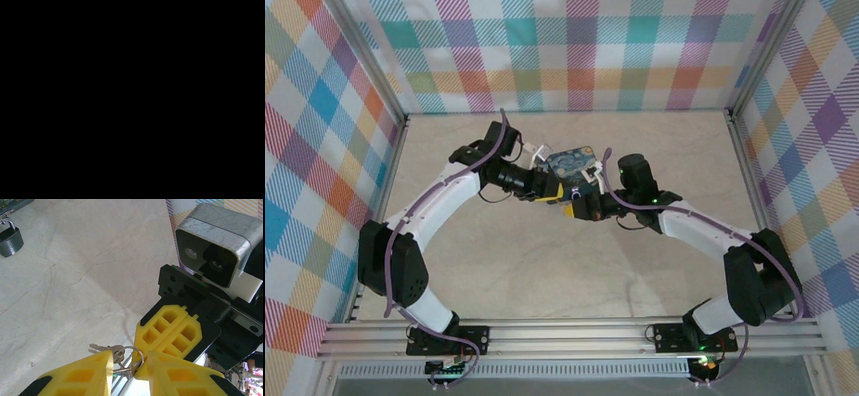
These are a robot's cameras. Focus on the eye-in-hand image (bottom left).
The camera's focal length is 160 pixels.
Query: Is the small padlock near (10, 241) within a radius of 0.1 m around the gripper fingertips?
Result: no
